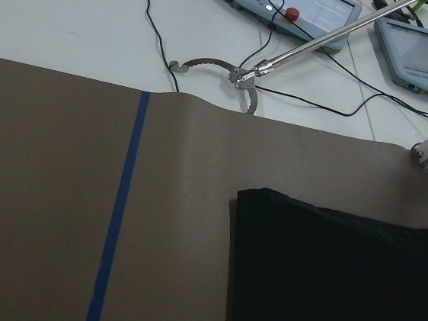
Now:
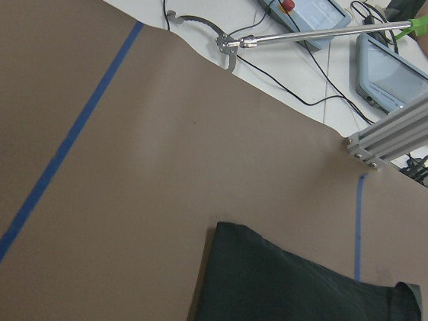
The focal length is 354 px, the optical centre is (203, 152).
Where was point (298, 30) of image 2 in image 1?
[310, 38]
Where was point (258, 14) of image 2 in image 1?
[263, 33]
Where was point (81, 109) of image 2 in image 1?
[106, 223]
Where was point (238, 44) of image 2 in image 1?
[254, 74]
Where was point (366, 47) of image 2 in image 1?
[388, 31]
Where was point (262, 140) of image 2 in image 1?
[321, 186]
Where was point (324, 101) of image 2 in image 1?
[363, 105]
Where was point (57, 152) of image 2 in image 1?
[92, 290]
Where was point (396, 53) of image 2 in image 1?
[421, 27]
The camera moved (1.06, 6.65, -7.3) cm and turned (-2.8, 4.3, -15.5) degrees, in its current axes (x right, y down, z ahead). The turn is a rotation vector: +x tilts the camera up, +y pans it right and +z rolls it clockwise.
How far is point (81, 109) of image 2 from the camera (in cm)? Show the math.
In image 1: (106, 223)
Lens distortion: small
With the camera's turn undone = (106, 223) rotated by (2.8, -4.3, 15.5) degrees = (64, 174)
Shift in y = 174 − 109 = 65 px
Pixels from centre = 174 − 152 = 22 px
Depth = (focal length × move down − pixels from centre × move ahead) / shift = (354 × 6.65 − 22 × (-7.3)) / 65 = (2354.1 − (-160.6)) / 65 = 2514.7 / 65 = 38.7 cm
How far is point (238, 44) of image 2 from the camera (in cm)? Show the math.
In image 1: (254, 74)
Lens distortion: small
With the camera's turn undone = (254, 74) rotated by (2.8, -4.3, 15.5) degrees = (249, 70)
Shift in y = 70 − 44 = 26 px
Pixels from centre = 70 − 152 = -82 px
Depth = (focal length × move down − pixels from centre × move ahead) / shift = (354 × 6.65 − (-82) × (-7.3)) / 26 = (2354.1 − 598.6) / 26 = 1755.5 / 26 = 67.5 cm
